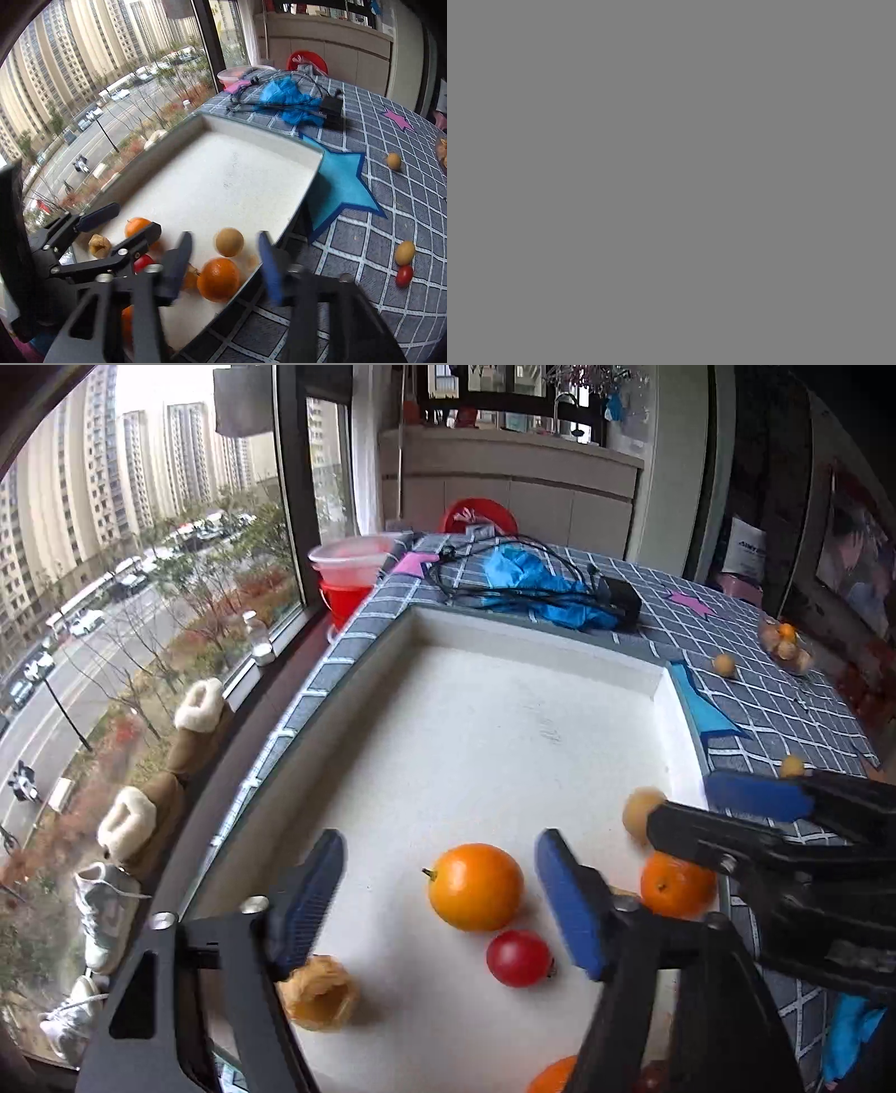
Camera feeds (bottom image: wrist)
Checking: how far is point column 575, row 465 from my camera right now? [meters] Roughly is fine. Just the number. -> 1.01
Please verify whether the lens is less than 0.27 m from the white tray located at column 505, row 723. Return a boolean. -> true
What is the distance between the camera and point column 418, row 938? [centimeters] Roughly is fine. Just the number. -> 12
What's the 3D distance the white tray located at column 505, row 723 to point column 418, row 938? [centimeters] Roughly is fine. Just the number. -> 13
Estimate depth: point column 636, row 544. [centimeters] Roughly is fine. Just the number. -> 115
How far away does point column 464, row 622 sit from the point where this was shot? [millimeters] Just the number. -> 248
